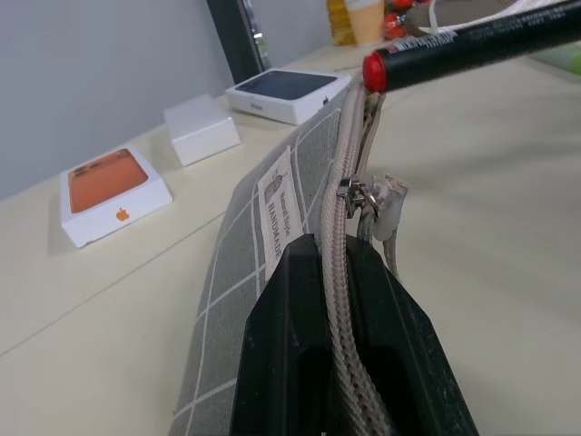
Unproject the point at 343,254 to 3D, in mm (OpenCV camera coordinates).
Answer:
(11, 7, 74)

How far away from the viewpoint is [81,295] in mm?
256

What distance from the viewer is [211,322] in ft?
0.48

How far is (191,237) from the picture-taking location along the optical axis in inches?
11.16

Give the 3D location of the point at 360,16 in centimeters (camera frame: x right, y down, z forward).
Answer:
(12.0, -35.1, 61.4)

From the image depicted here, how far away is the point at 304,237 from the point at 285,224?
4.5 centimetres

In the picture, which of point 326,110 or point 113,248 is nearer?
point 326,110

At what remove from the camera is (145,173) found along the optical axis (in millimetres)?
350

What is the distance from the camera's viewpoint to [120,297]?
243 mm

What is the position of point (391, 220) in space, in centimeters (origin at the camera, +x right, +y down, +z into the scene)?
(2.6, 0.0, 9.4)

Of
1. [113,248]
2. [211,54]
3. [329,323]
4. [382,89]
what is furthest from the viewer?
[211,54]

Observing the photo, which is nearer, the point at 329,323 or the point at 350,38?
the point at 329,323

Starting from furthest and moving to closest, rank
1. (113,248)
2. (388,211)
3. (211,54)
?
(211,54)
(113,248)
(388,211)

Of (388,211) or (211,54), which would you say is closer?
(388,211)

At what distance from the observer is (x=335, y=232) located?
0.254 ft

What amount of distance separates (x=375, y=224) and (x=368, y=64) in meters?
0.08

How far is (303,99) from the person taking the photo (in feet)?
1.32

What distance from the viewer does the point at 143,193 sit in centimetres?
32.4

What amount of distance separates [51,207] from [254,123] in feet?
0.86

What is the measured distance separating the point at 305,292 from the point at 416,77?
115 mm

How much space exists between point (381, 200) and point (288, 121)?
350mm

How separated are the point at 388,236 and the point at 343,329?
1.61 inches

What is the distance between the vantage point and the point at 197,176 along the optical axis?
14.79 inches
